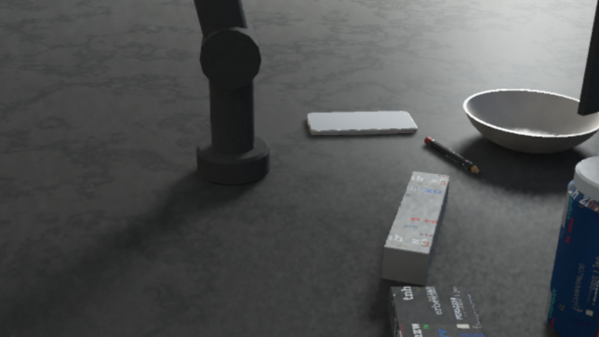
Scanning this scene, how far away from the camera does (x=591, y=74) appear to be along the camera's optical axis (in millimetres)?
724

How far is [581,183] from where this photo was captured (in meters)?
0.589

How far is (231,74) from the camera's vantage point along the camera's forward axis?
0.853 metres

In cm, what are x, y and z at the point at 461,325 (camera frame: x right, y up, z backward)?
(13.5, -13.0, -61.1)

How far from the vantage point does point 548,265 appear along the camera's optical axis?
74.8cm

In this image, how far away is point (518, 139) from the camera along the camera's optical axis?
0.960 m

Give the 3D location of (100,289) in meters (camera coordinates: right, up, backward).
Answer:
(-0.188, -0.115, -0.702)

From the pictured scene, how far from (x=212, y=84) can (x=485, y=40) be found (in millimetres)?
853

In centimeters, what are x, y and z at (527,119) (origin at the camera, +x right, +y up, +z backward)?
(34.1, 7.3, -109.9)

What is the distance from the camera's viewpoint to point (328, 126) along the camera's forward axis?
1071 millimetres

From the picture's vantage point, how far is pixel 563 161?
3.236 feet

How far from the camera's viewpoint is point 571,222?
60.2 centimetres

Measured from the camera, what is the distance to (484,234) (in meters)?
0.806
